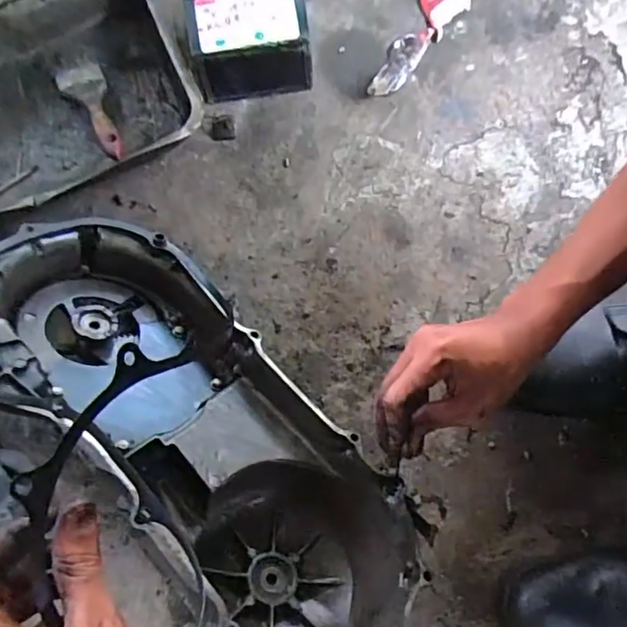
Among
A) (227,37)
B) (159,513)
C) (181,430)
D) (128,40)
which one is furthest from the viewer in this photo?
(128,40)

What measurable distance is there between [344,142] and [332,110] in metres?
0.038

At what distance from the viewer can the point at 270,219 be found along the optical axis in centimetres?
56.7

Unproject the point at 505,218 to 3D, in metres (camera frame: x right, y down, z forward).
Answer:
(0.186, -0.088, 0.554)

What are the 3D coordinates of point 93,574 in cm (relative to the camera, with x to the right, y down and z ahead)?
(-9.8, 11.6, 23.7)

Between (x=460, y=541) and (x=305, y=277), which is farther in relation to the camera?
(x=305, y=277)

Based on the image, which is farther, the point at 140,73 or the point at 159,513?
the point at 140,73

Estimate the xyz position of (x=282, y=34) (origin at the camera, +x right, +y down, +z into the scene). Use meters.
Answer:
(-0.028, -0.248, 0.549)

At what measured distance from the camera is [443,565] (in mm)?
466

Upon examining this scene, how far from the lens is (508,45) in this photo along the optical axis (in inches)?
23.89

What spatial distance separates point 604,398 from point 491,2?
1.386 feet

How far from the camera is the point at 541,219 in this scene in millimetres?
548

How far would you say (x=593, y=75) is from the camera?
0.592m

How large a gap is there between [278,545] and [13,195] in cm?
42.3

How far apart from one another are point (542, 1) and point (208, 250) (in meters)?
0.429

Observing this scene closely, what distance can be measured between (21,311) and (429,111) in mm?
425

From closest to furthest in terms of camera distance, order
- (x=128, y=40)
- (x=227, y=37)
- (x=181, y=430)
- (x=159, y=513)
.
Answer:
(x=159, y=513), (x=181, y=430), (x=227, y=37), (x=128, y=40)

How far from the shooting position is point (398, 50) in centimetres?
60.8

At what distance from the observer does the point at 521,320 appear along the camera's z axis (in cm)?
39.5

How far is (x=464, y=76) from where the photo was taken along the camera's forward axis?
0.601m

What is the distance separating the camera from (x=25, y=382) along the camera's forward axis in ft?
1.258

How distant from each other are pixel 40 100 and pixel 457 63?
0.425 metres
